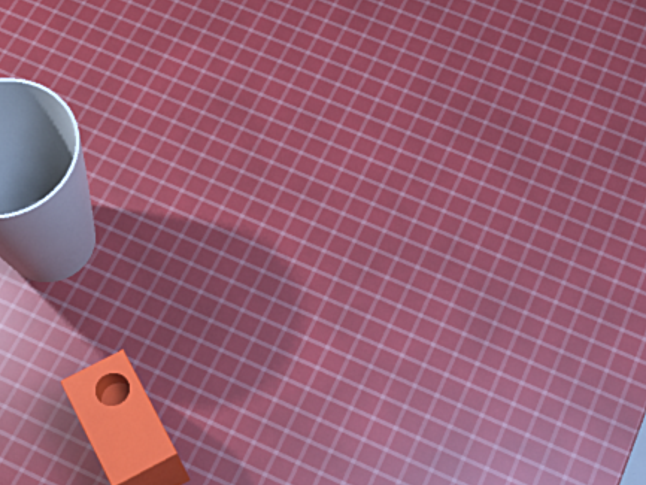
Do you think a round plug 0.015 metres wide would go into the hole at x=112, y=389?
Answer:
Yep
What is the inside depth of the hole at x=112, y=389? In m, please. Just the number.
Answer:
0.021
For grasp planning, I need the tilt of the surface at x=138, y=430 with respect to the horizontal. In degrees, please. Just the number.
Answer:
0
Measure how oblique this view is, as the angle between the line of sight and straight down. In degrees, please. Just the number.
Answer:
25
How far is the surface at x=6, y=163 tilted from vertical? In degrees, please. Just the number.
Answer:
7
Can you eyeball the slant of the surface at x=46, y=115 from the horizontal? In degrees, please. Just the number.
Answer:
84
